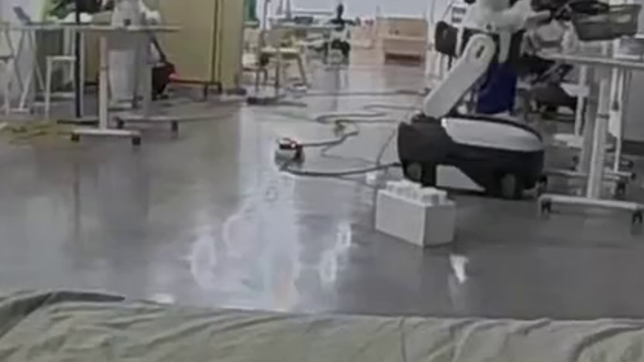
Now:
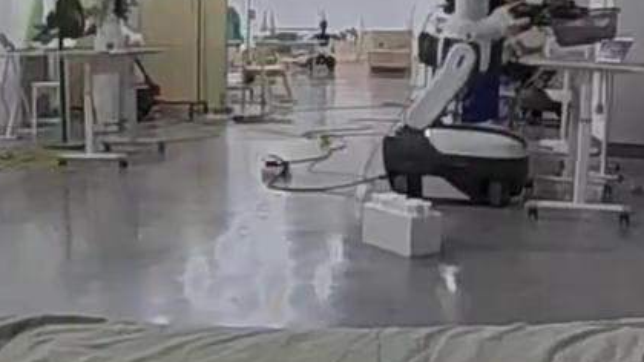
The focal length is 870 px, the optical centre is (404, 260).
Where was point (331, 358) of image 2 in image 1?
[355, 346]
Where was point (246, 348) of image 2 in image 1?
[267, 333]
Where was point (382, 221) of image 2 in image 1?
[395, 209]
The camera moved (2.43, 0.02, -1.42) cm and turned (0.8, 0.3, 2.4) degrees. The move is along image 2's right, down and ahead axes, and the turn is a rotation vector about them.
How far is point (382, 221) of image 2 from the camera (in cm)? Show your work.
Match in image 1: (395, 209)
Lens distortion: small
Corrected for the turn = (395, 209) rotated by (-0.8, -0.3, -2.4) degrees = (389, 222)
Disparity in x = 389 − 382 = 7 px, too small to triangulate
Depth by eye ≈ 337.6 cm
